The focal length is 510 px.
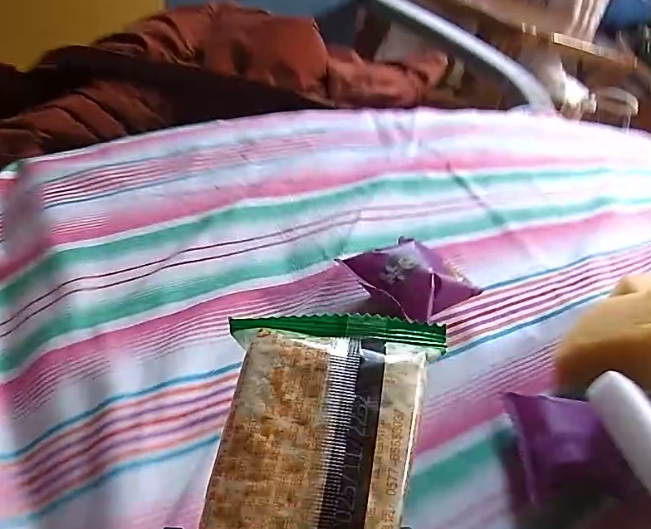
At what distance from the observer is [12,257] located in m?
0.259

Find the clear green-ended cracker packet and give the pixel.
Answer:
(308, 521)

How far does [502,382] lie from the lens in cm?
24.9

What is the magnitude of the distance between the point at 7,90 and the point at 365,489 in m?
0.499

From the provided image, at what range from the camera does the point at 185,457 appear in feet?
0.603

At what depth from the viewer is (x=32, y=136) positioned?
377mm

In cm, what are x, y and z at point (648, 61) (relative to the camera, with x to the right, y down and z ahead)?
(111.2, -79.4, 143.6)

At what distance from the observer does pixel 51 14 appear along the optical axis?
674 mm

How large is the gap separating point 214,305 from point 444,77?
0.547 metres

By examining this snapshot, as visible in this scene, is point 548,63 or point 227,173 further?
point 548,63

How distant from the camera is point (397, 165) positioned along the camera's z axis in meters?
0.384

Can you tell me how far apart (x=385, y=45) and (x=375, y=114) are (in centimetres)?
98.0

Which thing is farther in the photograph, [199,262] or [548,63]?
[548,63]

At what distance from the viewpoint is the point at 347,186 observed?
348 millimetres

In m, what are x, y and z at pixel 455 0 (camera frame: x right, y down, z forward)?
(0.273, -0.574, 0.956)

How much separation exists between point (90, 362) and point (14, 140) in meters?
0.278

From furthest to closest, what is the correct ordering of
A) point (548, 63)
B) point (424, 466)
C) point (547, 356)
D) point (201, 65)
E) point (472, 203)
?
point (548, 63)
point (201, 65)
point (472, 203)
point (547, 356)
point (424, 466)

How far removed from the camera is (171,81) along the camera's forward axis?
44.4 centimetres
